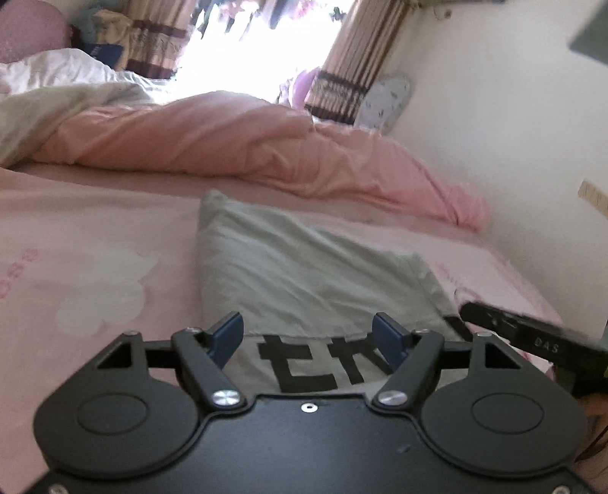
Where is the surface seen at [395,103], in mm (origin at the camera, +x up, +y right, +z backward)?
(1231, 750, -2111)

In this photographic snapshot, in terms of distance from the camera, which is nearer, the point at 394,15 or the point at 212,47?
the point at 394,15

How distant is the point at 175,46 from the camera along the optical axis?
4.839ft

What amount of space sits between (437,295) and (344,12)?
2891mm

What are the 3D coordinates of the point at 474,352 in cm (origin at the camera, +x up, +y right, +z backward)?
(-3.5, 5.5, -7.7)

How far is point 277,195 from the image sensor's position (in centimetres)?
57.6

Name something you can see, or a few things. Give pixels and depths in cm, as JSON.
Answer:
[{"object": "pink bedsheet", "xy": [95, 228], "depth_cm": 27.3}, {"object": "bunched pink duvet", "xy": [236, 144], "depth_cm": 52.6}]

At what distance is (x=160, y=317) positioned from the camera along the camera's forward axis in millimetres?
227

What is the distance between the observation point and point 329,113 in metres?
2.255

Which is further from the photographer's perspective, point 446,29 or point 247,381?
point 446,29

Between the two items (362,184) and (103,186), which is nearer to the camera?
(103,186)

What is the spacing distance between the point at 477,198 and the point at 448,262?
0.492 metres

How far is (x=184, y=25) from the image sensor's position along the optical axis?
140.9cm

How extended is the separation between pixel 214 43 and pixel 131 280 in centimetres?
313.3

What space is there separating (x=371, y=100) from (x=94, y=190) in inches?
93.97

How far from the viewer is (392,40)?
1953 mm

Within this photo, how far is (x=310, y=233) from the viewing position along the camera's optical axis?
318 millimetres

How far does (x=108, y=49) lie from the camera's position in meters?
1.166
